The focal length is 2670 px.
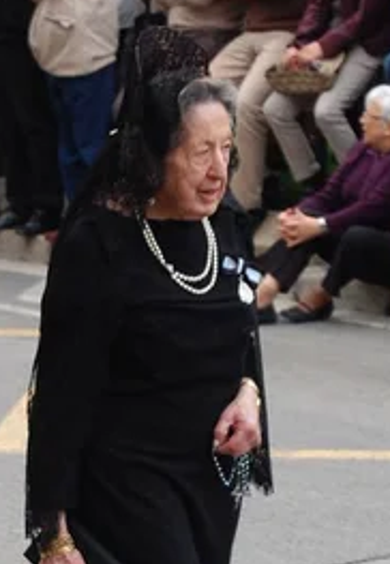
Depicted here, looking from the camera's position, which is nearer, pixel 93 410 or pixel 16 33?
pixel 93 410

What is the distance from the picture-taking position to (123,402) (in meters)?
5.39

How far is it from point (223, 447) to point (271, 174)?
985 centimetres

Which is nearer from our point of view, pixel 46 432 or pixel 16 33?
pixel 46 432

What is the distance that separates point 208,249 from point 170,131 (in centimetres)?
30

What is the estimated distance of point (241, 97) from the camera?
14329 millimetres

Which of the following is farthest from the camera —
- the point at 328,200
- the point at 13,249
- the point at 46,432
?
the point at 13,249

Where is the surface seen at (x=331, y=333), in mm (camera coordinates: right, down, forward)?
(656, 248, 12876)

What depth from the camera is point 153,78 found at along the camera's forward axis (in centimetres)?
532

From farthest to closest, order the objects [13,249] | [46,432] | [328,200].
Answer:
[13,249] > [328,200] > [46,432]

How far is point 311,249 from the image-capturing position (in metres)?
13.2

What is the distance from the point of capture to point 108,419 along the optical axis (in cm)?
539

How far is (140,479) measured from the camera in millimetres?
5355

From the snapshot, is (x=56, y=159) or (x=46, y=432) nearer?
(x=46, y=432)

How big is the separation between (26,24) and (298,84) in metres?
2.05

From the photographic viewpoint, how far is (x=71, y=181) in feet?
50.4

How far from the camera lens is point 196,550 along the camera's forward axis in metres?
5.44

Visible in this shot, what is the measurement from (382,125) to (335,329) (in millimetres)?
1014

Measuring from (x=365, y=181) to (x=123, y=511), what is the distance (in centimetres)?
781

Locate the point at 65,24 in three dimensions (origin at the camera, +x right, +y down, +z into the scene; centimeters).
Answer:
(-71, -141, 1478)

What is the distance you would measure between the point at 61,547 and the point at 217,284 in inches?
24.6

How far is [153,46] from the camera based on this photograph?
536 centimetres

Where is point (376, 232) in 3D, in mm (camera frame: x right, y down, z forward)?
(874, -238, 12921)
